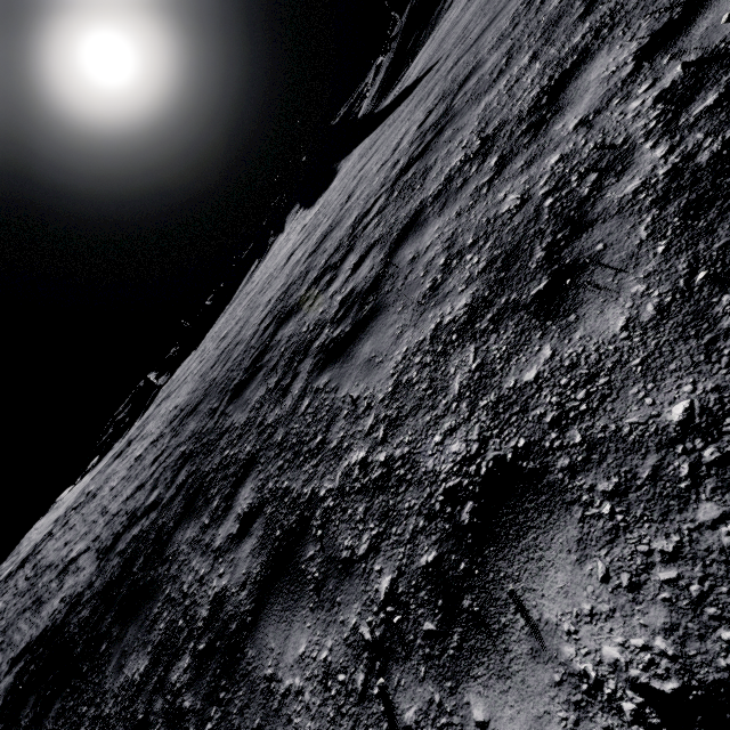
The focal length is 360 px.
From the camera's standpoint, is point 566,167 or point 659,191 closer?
point 659,191

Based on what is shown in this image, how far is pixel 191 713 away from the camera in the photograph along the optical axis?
323cm

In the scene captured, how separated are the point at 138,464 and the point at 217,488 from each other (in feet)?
35.3

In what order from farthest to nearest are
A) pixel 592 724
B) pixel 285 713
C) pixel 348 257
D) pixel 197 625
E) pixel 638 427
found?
pixel 348 257
pixel 197 625
pixel 285 713
pixel 638 427
pixel 592 724

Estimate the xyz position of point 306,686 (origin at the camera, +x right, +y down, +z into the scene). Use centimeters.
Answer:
(-37, 205, 233)

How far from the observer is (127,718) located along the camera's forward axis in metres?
4.23

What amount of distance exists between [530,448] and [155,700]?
4.83 metres

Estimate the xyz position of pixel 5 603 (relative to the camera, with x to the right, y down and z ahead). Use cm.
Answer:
(-1648, 1095, 1672)

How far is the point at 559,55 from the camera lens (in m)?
4.03

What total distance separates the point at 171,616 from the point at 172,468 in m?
5.05

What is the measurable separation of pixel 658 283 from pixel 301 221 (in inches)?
784

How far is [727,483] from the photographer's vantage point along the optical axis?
125 cm

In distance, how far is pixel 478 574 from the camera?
5.80ft

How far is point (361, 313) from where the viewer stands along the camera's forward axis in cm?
477

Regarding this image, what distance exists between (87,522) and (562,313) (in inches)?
763

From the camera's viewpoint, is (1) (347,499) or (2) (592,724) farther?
(1) (347,499)

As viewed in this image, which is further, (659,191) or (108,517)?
(108,517)

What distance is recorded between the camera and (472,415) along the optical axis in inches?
90.7

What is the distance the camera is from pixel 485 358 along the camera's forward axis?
8.13 feet

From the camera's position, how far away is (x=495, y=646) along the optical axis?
61.9 inches

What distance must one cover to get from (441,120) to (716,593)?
24.4ft

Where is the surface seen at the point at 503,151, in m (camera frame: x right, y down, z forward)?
(1.48, -2.29, 3.90)

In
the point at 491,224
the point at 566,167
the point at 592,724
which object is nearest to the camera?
the point at 592,724
